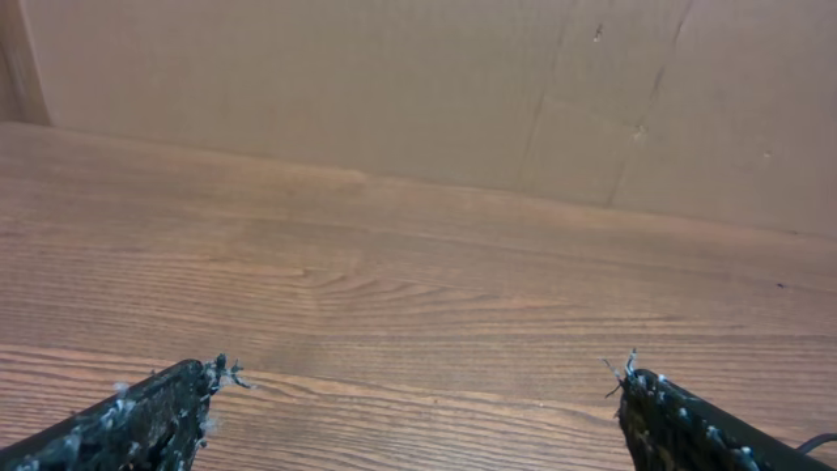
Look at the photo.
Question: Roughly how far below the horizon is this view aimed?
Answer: 31 degrees

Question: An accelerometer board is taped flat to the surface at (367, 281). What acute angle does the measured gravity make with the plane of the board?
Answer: 90 degrees

